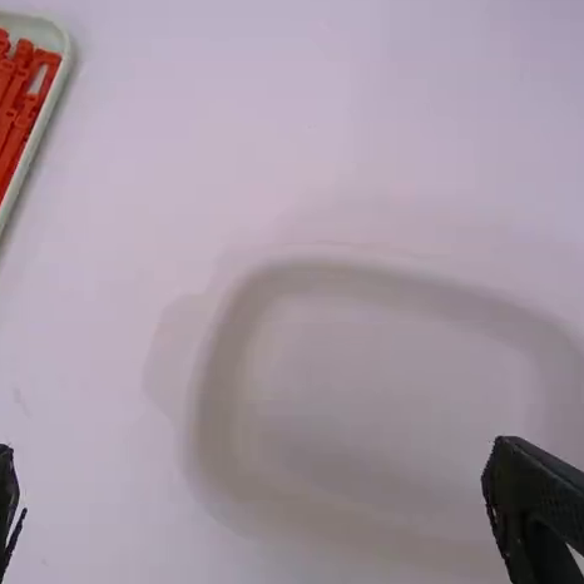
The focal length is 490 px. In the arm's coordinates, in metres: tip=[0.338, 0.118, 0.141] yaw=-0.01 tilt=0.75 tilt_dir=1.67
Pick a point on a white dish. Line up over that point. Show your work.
White dish: pixel (387, 395)
Spot straight below the gripper: (288, 447)
Gap right in the image ≈ 0.054 m
Gap up in the image ≈ 0.027 m
Image right, in the arm's axes = (cos(yaw), sin(yaw)) = (cos(-0.01), sin(-0.01)) = (1.000, -0.010)
Image up, in the arm's axes = (-sin(yaw), cos(yaw)) = (0.010, 1.000)
Move = gap right × image right + gap up × image up = 0.054 × (1.000, -0.010) + 0.027 × (0.010, 1.000) = (0.054, 0.026) m
Target = tip + move = (0.338, 0.118) + (0.054, 0.026) = (0.392, 0.144) m
Distance to move = √(0.054² + 0.026²) = 0.060 m
Lined up before the move (within 0.02 m)? 0.060 ≥ 0.02, so no
